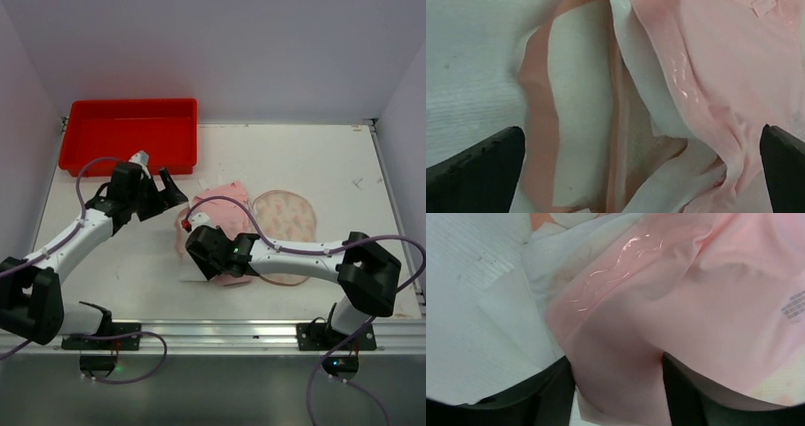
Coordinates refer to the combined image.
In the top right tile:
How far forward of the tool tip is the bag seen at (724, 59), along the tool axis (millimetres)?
95mm
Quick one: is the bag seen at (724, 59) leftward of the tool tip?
no
